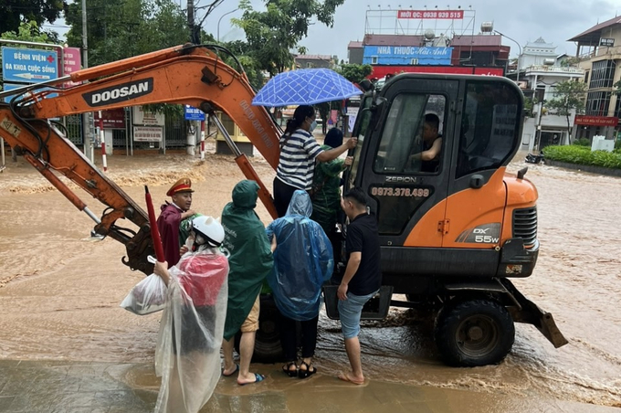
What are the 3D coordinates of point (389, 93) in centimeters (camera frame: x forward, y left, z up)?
(401, -68, 97)

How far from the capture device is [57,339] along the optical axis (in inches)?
187

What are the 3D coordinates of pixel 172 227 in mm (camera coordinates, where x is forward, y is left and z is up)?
(4168, 1231, -191)

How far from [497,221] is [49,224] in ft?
27.7

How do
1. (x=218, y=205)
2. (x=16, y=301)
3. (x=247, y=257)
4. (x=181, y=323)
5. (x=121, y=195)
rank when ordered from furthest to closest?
(x=218, y=205) → (x=16, y=301) → (x=121, y=195) → (x=247, y=257) → (x=181, y=323)

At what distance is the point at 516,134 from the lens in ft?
13.3

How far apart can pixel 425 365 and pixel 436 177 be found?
1.90 metres

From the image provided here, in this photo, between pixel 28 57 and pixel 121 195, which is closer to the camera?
pixel 121 195

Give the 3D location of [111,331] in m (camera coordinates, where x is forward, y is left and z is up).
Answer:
(5.00, 2.12, -1.33)

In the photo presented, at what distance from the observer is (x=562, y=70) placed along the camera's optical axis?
45.2 m

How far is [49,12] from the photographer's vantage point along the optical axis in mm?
21672

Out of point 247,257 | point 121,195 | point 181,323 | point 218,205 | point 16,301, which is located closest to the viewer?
point 181,323

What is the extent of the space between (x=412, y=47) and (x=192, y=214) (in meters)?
52.7

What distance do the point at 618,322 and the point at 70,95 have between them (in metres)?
7.11

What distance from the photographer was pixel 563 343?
4.39 meters

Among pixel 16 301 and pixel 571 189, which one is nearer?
pixel 16 301

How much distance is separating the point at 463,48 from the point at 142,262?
57.0m

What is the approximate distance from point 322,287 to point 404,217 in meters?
0.97

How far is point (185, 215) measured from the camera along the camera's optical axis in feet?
14.1

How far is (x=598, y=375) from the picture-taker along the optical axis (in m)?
4.76

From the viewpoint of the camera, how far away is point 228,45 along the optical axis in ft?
69.5

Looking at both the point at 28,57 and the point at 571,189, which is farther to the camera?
the point at 571,189

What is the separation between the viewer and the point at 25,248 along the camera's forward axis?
7.75 m
